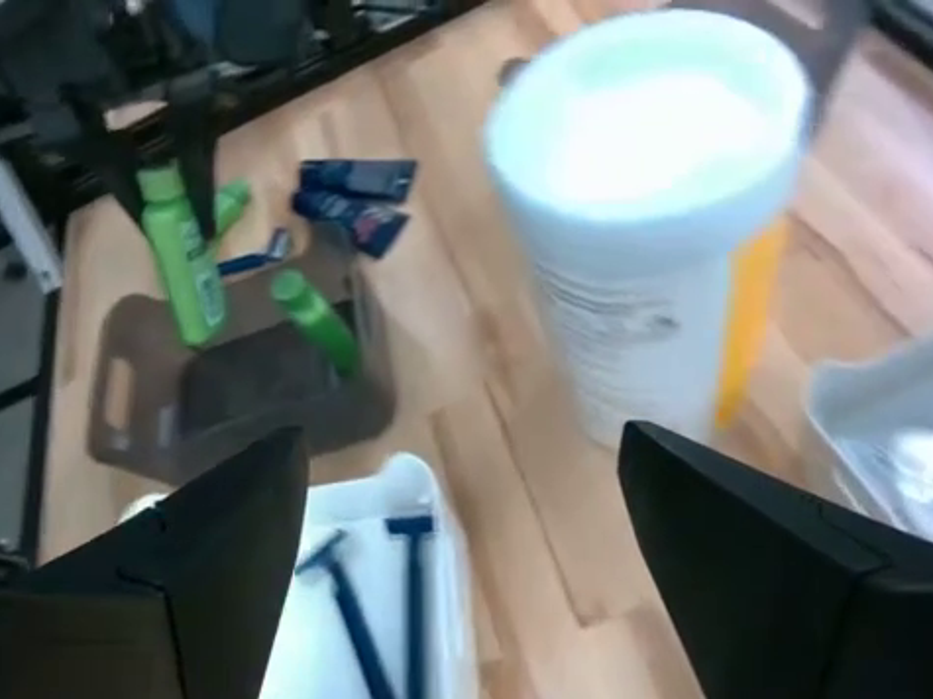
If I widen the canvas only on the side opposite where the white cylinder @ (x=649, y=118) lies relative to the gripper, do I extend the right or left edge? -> Left.
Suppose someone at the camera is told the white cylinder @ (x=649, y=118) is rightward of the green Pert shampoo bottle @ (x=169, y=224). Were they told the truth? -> Yes.
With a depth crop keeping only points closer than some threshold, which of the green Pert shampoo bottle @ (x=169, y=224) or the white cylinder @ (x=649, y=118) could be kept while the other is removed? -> The white cylinder.
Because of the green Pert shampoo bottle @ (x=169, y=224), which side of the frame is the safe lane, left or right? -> Right.
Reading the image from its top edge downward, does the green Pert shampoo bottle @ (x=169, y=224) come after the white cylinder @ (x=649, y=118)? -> Yes.
